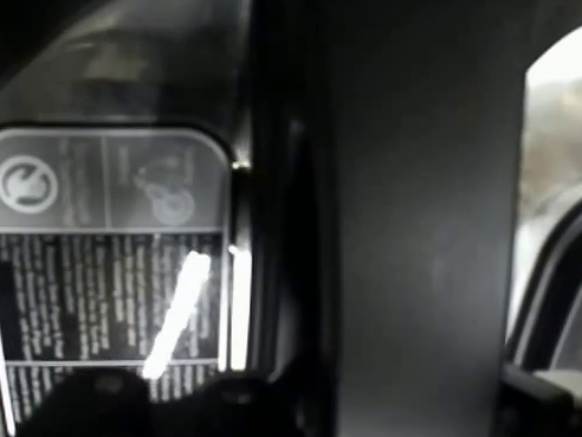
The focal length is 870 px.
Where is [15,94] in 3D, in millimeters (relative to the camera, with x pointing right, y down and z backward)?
(-47, -21, -145)

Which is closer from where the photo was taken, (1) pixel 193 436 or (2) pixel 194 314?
(1) pixel 193 436

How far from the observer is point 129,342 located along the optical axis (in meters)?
0.164

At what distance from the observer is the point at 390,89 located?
12.6 centimetres

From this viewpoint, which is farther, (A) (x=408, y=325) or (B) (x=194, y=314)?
(B) (x=194, y=314)

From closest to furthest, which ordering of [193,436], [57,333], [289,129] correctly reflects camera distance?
[193,436] → [289,129] → [57,333]

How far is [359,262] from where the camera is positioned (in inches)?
5.04

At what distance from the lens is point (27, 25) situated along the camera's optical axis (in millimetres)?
140

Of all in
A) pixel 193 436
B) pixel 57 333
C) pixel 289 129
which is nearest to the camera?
pixel 193 436

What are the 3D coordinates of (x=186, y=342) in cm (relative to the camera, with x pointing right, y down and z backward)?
(-2.0, 2.4, -16.5)

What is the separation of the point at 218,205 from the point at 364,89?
0.137 ft

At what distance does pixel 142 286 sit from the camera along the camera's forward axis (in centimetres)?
16.0

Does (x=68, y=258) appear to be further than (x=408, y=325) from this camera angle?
Yes

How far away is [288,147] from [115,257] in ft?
0.135

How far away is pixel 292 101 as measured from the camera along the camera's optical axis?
134 millimetres

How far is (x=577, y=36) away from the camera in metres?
0.156

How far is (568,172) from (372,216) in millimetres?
63

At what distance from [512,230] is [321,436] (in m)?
0.043

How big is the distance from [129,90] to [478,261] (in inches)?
2.52

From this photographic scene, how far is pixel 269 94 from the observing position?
0.470 ft

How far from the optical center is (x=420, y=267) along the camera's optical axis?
0.426ft

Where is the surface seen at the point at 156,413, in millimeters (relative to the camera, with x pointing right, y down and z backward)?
(-20, 28, -124)

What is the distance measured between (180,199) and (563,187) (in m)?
0.075
